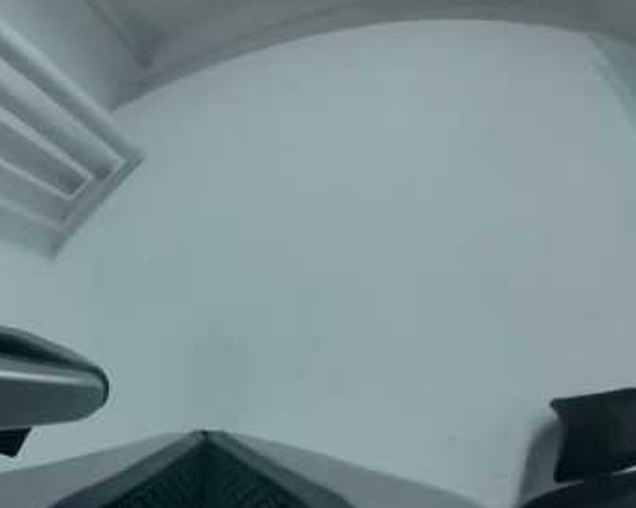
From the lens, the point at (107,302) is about 788 mm away.
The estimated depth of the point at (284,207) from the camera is 820 mm.
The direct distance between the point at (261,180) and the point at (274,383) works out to 591 mm.
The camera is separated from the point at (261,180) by 868 mm.
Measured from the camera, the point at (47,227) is 921 mm away.
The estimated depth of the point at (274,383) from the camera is 646 mm.
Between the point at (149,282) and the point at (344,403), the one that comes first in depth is the point at (344,403).
